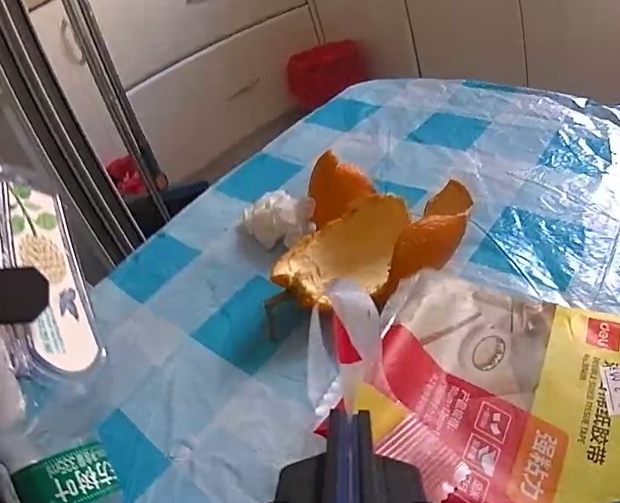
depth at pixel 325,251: 24.9 centimeters
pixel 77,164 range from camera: 61.6 centimeters
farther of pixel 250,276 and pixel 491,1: pixel 491,1
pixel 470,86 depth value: 41.1 centimeters
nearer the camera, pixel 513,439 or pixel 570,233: pixel 513,439
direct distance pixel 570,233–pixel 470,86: 23.6 centimeters
